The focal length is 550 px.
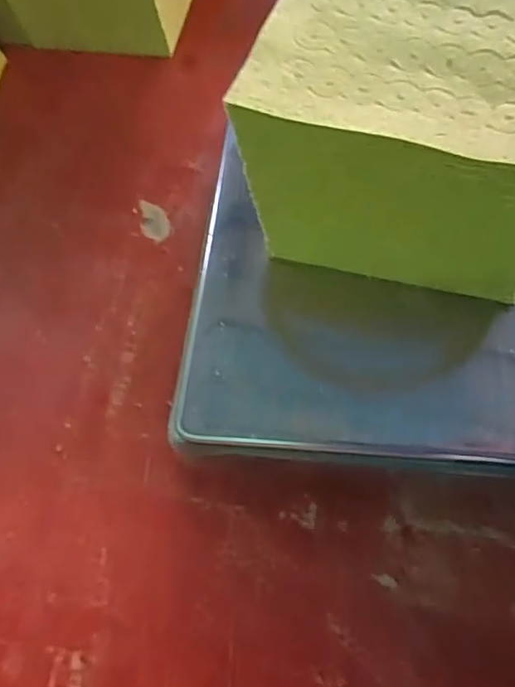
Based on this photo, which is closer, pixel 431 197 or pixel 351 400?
pixel 431 197

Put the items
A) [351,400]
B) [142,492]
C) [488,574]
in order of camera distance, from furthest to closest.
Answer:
1. [142,492]
2. [488,574]
3. [351,400]

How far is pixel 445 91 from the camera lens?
25.8 centimetres

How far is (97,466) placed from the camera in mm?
437

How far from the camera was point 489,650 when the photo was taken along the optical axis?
35.8 centimetres

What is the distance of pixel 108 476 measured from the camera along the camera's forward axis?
0.433 metres

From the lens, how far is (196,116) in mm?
548

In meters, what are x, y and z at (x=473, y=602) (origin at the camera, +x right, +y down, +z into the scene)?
(0.148, 0.175, 0.368)

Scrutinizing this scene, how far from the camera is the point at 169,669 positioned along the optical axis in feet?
1.250

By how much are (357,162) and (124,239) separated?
292 mm

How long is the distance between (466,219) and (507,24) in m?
0.106

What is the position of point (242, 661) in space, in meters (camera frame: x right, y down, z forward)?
(-0.008, 0.209, 0.375)

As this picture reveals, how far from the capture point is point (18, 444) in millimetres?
449

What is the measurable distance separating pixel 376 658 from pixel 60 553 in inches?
9.11

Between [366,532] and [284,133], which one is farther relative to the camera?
[366,532]

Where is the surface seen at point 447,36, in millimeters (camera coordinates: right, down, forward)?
(100, -162, 271)

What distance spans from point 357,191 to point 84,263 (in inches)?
11.73

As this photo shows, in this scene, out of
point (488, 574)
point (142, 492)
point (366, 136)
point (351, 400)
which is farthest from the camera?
point (142, 492)

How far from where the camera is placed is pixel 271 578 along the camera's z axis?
15.37 inches

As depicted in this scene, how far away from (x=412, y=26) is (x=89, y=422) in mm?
358

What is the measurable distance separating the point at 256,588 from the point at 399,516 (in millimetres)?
111

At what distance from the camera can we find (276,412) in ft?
1.086

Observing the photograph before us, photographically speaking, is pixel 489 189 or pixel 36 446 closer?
pixel 489 189
